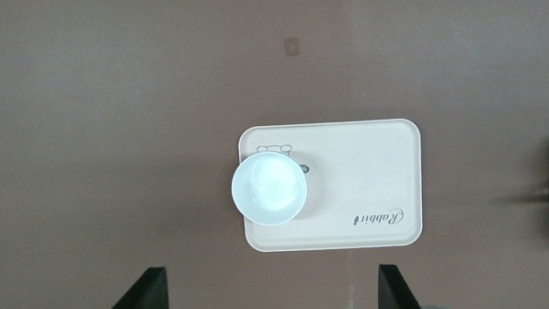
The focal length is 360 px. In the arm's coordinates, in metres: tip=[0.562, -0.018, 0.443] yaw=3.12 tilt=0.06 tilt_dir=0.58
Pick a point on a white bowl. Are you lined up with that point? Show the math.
White bowl: at (268, 186)
Spot straight below the gripper: (303, 142)
Gap right in the picture ≈ -0.059 m
Gap up in the picture ≈ -0.071 m
Picture right, in the arm's axes = (cos(yaw), sin(yaw)) = (cos(3.12), sin(3.12)) = (-1.000, 0.022)
Picture up, in the arm's axes = (-sin(yaw), cos(yaw)) = (-0.022, -1.000)
Move = gap right · picture right + gap up · picture up = -0.059 · (-1.000, 0.022) + (-0.071) · (-0.022, -1.000) = (0.061, 0.070) m
Goal = tip + move = (0.562, -0.018) + (0.061, 0.070) = (0.623, 0.052) m
Distance to move = √(0.061² + 0.070²) = 0.093 m
Lined up (within 0.02 m)? 0.093 ≥ 0.02, so no
